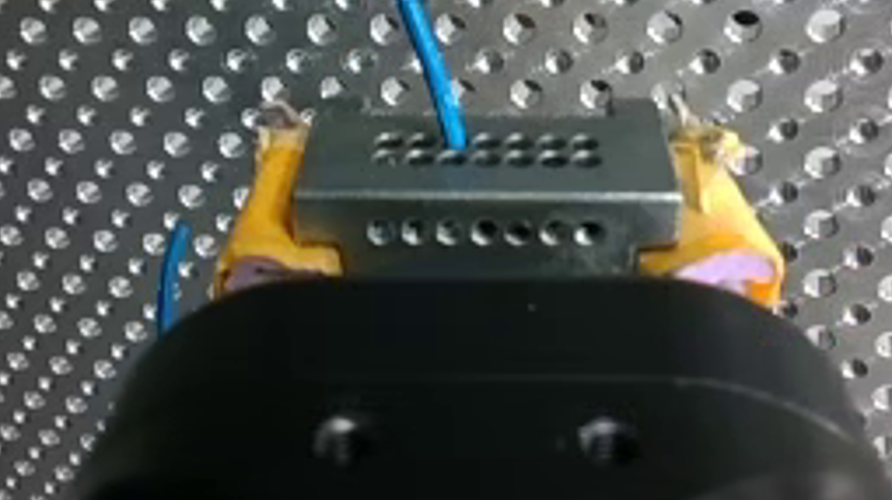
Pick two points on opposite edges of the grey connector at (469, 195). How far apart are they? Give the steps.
Actual span ≈ 4.3 cm
Edges: (291, 207), (675, 183)
Span in the image = sqrt((675 - 291)^2 + (207 - 183)^2) = 385 px
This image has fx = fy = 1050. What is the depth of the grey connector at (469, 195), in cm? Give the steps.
Depth = focal length * actual span / span in the image = 1050 * 4.3 / 385 = 11.7 cm
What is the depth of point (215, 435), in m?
0.074
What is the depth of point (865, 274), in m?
0.297
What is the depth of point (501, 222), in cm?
11.6
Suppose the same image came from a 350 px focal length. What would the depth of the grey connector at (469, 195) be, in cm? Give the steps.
Depth = focal length * actual span / span in the image = 350 * 4.3 / 385 = 3.9 cm
